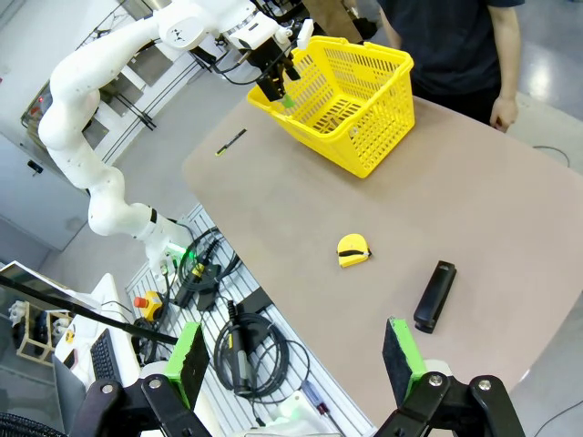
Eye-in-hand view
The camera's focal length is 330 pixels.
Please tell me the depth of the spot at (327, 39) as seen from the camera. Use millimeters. Depth: 738 mm.
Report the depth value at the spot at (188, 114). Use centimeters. It's 354.8 cm away.
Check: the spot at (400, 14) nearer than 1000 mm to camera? Yes
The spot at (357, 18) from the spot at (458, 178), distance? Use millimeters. Roughly 2711 mm.
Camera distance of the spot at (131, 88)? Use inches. Around 145.7 in.
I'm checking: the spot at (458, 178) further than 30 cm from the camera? Yes
